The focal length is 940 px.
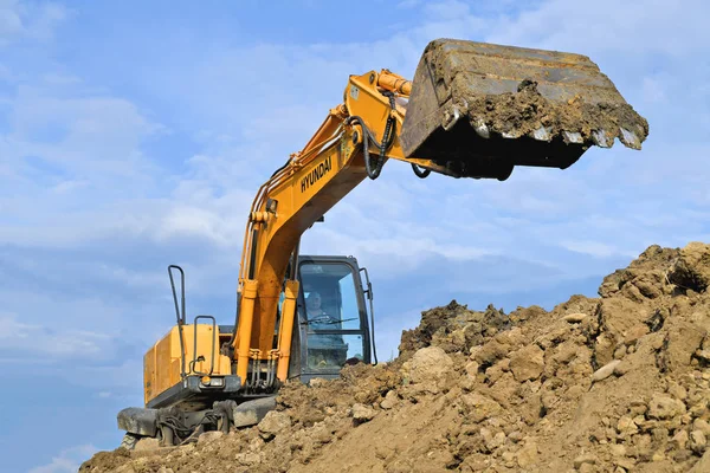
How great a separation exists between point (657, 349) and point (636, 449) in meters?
0.87

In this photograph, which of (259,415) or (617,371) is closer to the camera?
(617,371)

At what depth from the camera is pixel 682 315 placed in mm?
6074

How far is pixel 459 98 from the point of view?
6691mm

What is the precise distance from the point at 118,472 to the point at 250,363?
2.02 m

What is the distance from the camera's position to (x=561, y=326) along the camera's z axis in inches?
283

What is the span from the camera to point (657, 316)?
6379mm

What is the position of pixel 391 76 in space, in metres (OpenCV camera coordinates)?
(0.34, -1.50, 8.77)

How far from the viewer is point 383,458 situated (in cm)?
718

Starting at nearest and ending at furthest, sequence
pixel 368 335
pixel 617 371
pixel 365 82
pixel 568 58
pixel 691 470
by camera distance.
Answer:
pixel 691 470
pixel 617 371
pixel 568 58
pixel 365 82
pixel 368 335

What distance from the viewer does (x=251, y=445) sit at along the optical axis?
378 inches

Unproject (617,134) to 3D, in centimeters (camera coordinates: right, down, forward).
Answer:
(198, -77, 707)

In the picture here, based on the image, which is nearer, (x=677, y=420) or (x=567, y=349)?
(x=677, y=420)

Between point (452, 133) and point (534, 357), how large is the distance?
1769mm

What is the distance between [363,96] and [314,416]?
3.16 m

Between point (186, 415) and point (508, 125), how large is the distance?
673cm

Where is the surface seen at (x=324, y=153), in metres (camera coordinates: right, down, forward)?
(-0.32, -0.87, 9.79)

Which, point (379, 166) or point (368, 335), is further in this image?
point (368, 335)

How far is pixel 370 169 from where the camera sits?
336 inches

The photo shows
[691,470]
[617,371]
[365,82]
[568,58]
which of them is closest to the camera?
[691,470]

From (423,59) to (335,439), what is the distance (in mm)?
3390

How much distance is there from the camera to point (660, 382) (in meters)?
5.53

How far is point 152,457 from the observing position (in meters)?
10.5
